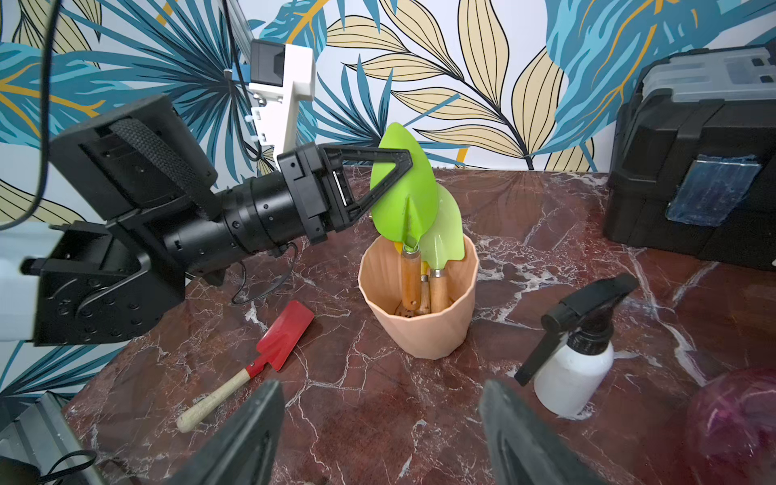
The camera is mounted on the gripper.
> my fingertips and the white spray bottle, less than 9 centimetres apart?
No
> aim check on the lime-green plastic-headed spade at <405, 211>, tolerance 5 centimetres
Yes
> How far ahead of your fingertips is the lime-green plastic-headed spade at <405, 211>, counting only the way the gripper faces? Say it as you would aloud.
Eighteen centimetres
